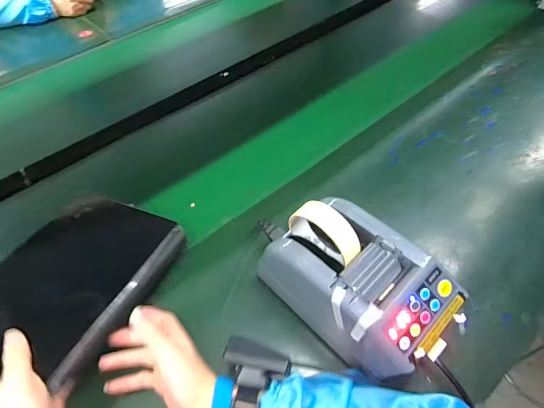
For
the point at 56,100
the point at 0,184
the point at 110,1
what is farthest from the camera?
the point at 110,1

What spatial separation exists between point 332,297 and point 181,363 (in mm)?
164

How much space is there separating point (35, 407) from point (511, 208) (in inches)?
33.89

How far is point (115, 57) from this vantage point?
35.82 inches

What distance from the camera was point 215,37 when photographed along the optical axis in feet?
3.458

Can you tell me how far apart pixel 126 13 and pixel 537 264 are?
134.6cm

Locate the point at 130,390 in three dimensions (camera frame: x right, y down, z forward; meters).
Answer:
(-0.162, 0.213, 0.421)

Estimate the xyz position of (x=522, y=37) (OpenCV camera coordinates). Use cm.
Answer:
(58.6, -39.0, 87.2)

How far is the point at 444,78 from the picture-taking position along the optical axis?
82.7 centimetres

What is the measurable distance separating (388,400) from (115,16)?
4.185ft

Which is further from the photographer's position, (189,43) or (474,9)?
(474,9)

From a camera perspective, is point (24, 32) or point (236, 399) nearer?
point (236, 399)

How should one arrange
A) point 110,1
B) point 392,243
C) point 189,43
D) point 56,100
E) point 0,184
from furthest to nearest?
point 110,1, point 189,43, point 56,100, point 0,184, point 392,243

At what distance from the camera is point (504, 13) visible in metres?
1.044

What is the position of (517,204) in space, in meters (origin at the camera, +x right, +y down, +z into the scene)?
(0.502, 0.002, 0.761)

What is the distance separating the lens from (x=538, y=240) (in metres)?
0.786

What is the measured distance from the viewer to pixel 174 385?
0.360m

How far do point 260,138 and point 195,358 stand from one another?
43.1 cm

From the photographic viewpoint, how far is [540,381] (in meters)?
1.042

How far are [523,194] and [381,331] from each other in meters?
0.577

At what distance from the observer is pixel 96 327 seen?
1.325ft

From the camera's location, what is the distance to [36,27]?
3.401ft

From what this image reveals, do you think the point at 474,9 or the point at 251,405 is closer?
the point at 251,405
